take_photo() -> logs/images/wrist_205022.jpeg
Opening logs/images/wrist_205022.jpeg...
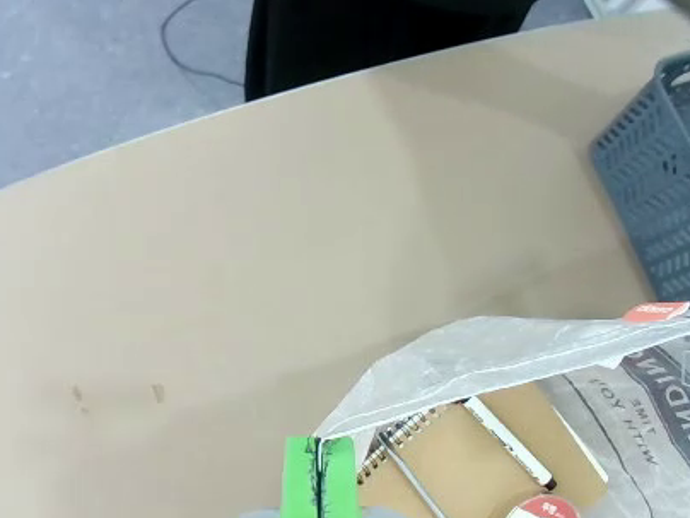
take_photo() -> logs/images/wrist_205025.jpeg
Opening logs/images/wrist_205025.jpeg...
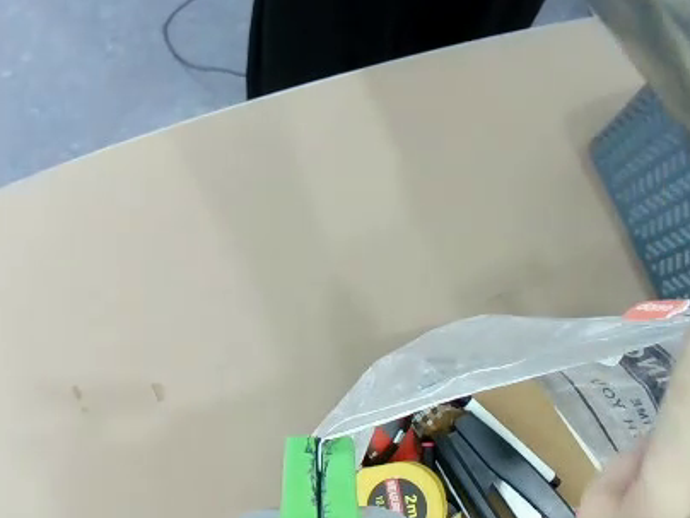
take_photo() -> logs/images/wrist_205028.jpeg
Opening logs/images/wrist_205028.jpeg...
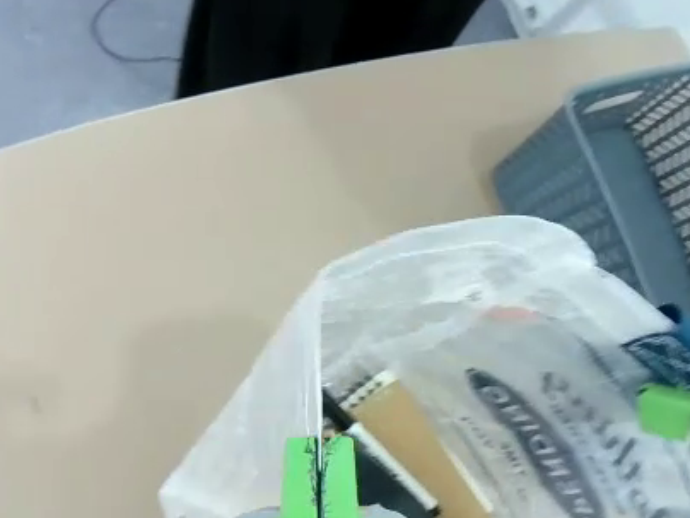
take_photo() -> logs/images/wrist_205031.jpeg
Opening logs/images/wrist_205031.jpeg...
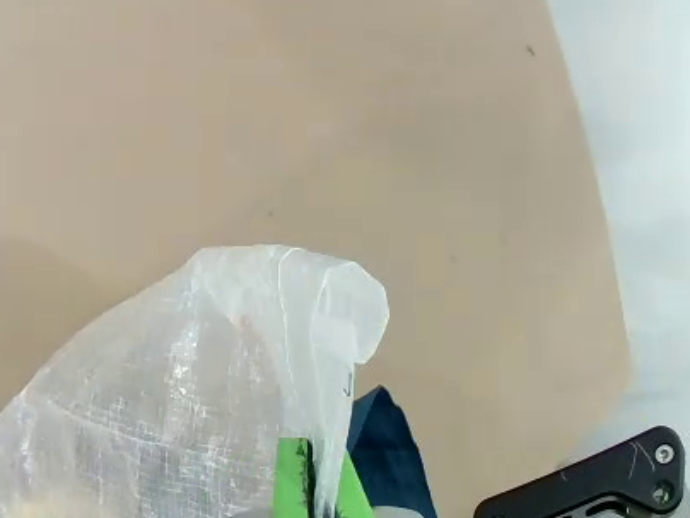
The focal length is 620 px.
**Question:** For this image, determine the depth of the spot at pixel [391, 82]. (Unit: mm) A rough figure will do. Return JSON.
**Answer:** {"answer_mm": 512}

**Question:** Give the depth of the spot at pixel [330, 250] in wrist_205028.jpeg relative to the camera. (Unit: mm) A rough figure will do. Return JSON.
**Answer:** {"answer_mm": 472}

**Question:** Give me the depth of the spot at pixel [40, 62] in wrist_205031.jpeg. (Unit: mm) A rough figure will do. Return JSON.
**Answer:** {"answer_mm": 338}

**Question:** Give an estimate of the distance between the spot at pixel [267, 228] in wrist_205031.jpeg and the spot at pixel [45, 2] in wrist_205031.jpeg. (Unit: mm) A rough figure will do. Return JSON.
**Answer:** {"answer_mm": 216}

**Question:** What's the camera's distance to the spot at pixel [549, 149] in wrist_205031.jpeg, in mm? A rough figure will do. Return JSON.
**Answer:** {"answer_mm": 652}

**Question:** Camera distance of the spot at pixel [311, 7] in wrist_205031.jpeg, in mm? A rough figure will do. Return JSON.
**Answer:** {"answer_mm": 466}

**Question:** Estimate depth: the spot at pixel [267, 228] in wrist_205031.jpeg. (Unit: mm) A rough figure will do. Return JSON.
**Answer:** {"answer_mm": 432}

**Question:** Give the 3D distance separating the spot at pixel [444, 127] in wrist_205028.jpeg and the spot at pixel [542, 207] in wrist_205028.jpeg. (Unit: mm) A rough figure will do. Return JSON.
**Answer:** {"answer_mm": 115}

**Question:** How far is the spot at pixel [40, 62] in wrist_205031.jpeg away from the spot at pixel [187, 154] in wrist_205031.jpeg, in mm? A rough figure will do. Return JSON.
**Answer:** {"answer_mm": 115}

